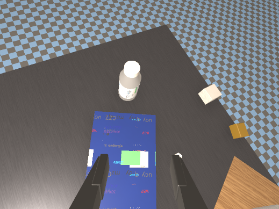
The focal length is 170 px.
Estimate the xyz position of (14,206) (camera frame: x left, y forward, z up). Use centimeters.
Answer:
(22.4, 31.1, -18.0)

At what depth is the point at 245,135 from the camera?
1.277 feet

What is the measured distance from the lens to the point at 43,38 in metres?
1.156

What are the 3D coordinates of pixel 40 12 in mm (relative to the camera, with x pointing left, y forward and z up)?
(737, 1227, 689)

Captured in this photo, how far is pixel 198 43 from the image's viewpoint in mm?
1345

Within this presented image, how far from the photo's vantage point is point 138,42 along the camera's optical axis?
0.473 meters

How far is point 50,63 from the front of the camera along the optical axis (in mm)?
413

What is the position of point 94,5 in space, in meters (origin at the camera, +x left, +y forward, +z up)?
(0.363, 1.327, 0.814)

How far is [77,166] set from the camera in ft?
1.134

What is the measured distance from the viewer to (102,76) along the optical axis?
0.421 m

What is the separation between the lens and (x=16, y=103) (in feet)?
1.213

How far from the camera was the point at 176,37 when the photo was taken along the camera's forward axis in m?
1.331

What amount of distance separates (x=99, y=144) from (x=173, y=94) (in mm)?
220

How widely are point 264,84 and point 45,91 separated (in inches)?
59.93
